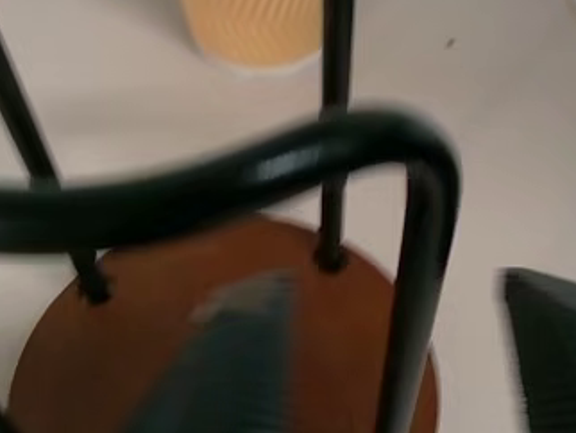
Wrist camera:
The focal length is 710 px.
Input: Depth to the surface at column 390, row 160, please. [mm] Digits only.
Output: 65
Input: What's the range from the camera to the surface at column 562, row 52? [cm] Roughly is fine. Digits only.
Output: 26
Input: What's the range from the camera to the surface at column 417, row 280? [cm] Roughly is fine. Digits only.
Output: 8
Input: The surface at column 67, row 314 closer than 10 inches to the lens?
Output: Yes
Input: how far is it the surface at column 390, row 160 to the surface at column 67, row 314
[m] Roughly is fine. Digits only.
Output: 0.14
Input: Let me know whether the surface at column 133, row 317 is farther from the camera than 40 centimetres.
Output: No
